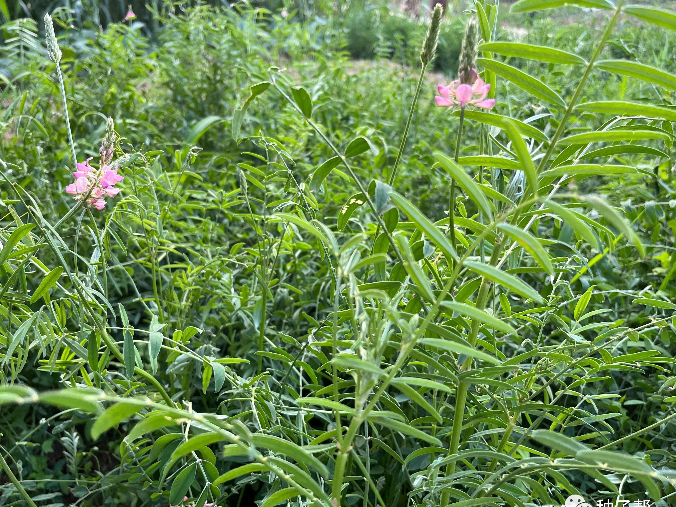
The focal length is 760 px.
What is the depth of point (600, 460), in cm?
18.9
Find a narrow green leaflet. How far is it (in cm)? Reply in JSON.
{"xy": [532, 52], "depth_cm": 22.5}
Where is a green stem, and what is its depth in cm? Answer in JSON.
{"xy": [465, 384], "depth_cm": 24.9}
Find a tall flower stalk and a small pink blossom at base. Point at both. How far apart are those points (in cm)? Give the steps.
Tall flower stalk: pixel (462, 99), depth ≈ 24.1 cm
Small pink blossom at base: pixel (94, 184), depth ≈ 26.5 cm
Difference in the image plane ≈ 12.6 cm
Depth difference = 26.5 − 24.1 = 2.4 cm
Total distance = √(difference in the image plane² + depth difference²) = √(12.6² + 2.4²) = 12.8 cm
